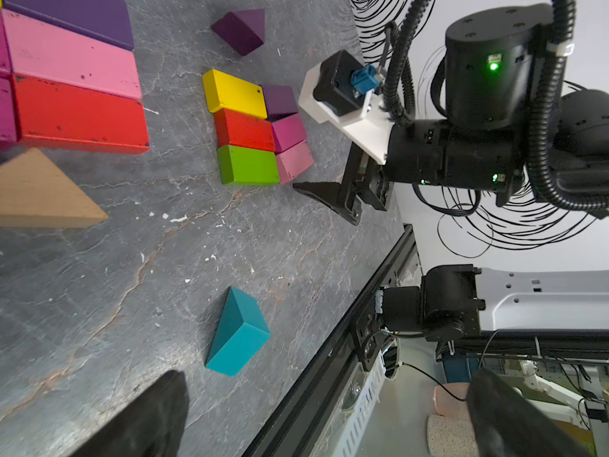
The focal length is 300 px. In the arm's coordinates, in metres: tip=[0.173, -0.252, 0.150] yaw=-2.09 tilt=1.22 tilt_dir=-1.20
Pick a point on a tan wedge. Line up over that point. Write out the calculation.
Tan wedge: pixel (19, 195)
Going straight down, the gripper lands at: (99, 361)
Gap right in the image ≈ -0.058 m
Gap up in the image ≈ 0.064 m
Image right, in the arm's axes = (cos(yaw), sin(yaw)) = (cos(-2.09), sin(-2.09)) = (-0.496, -0.868)
Image up, in the arm's axes = (-sin(yaw), cos(yaw)) = (0.868, -0.496)
Move = gap right × image right + gap up × image up = -0.058 × (-0.496, -0.868) + 0.064 × (0.868, -0.496) = (0.084, 0.019) m
New position = tip + move = (0.173, -0.252) + (0.084, 0.019) = (0.257, -0.233) m
Length of the move = √(0.084² + 0.019²) = 0.086 m
Lined up already (within 0.02 m)? 0.086 ≥ 0.02, so no
